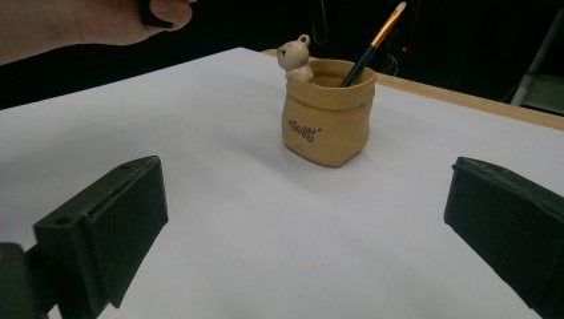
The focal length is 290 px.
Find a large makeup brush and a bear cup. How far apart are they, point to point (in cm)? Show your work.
Large makeup brush: at (367, 56), depth ≈ 25.3 cm
Bear cup: at (326, 114), depth ≈ 23.6 cm
Difference in the image plane ≈ 6.7 cm
Depth difference = 25.3 − 23.6 = 1.7 cm
Total distance = √(difference in the image plane² + depth difference²) = √(6.7² + 1.7²) = 6.9 cm
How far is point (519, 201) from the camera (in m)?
0.068
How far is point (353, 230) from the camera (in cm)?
20.7
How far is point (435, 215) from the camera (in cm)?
21.5
